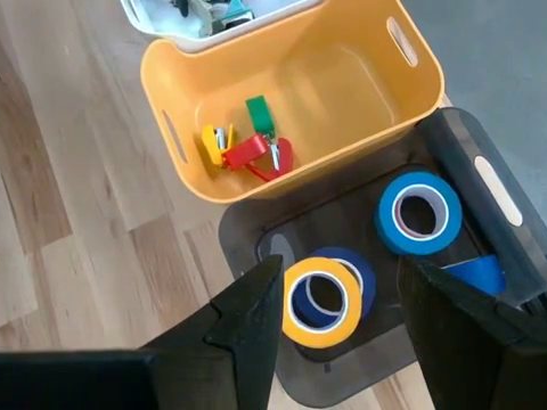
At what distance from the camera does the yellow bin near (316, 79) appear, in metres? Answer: 0.350
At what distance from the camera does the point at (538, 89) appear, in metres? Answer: 1.243
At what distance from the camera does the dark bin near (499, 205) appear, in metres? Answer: 0.255
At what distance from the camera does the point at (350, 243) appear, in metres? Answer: 0.312
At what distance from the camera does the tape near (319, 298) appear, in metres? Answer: 0.283
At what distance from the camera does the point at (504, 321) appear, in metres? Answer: 0.062
